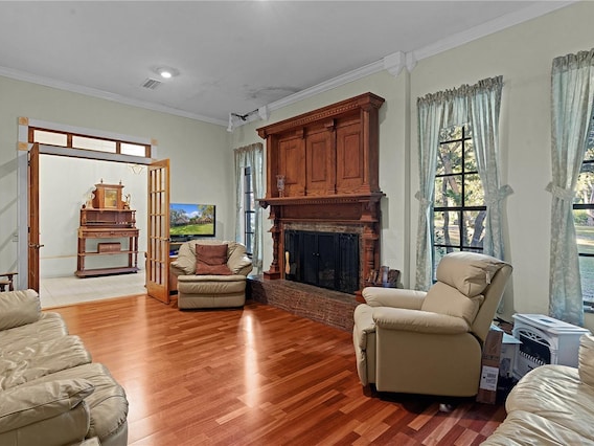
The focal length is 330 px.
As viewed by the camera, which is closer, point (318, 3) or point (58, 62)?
point (318, 3)

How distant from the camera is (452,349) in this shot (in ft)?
7.55

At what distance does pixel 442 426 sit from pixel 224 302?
319cm

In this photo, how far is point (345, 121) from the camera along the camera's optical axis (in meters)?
4.37

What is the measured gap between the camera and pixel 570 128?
9.35 feet

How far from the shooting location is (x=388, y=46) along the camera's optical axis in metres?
3.78

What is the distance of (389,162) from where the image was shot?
4.07m

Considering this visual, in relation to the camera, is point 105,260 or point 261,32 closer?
point 261,32

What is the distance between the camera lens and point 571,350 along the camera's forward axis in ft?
8.06

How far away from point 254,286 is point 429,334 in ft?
10.5

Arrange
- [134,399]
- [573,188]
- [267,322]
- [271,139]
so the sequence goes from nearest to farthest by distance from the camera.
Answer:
[134,399], [573,188], [267,322], [271,139]

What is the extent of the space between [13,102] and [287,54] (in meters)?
3.74

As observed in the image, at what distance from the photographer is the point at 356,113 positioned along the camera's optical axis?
4.21 metres

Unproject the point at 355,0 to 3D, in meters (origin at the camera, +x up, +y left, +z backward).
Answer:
(1.96, -0.51, -2.97)

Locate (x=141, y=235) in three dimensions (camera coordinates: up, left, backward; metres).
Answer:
(-0.31, 4.01, -8.48)

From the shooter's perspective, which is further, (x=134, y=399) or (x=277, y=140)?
(x=277, y=140)

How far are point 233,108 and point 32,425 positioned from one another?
546 centimetres

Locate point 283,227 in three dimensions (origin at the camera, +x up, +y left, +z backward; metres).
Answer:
(-0.08, 0.21, -5.25)

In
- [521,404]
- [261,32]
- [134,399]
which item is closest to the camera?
[521,404]

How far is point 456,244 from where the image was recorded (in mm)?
3665

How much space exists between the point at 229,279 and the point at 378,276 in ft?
6.70

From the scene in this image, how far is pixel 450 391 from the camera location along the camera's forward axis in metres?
2.31

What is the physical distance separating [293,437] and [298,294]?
8.07ft
